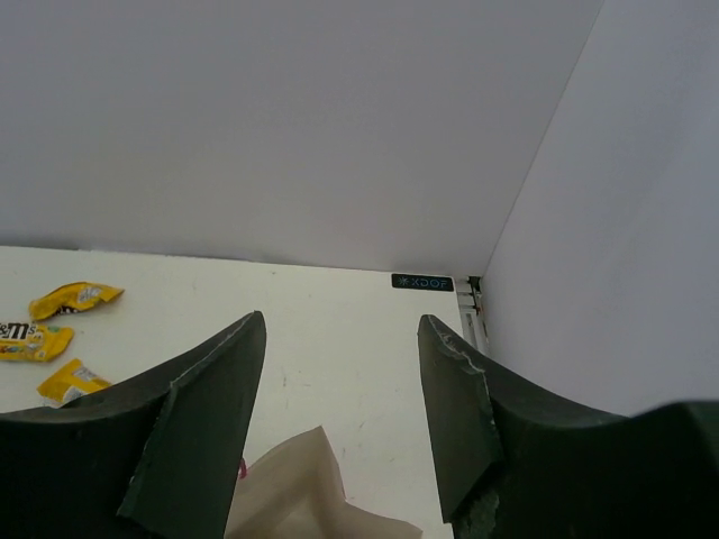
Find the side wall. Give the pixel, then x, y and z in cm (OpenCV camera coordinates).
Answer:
[629,202], at (25.9, -7.1, 41.9)

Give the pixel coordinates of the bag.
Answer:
(298, 494)

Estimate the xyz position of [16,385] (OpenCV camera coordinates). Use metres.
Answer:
(-0.471, 0.150, 0.596)

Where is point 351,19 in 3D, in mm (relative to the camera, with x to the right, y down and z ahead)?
(-10, -298, 507)

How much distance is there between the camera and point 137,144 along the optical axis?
24.68 inches

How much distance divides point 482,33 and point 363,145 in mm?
205

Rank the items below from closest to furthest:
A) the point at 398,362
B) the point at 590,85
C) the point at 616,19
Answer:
the point at 616,19
the point at 590,85
the point at 398,362

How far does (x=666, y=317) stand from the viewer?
0.363 m

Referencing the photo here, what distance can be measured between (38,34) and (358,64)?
38.4 centimetres

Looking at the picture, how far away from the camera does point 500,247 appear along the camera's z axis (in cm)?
73.7

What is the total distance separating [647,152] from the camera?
398 millimetres

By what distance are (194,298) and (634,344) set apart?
616 millimetres

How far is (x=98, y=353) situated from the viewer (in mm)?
641

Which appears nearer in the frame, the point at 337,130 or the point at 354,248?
the point at 337,130

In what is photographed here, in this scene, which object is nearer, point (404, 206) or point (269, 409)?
point (269, 409)

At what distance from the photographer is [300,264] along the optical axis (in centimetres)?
80.0

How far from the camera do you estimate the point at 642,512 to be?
0.039 meters

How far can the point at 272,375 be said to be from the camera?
64.1cm

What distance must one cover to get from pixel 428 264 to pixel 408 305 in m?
0.095
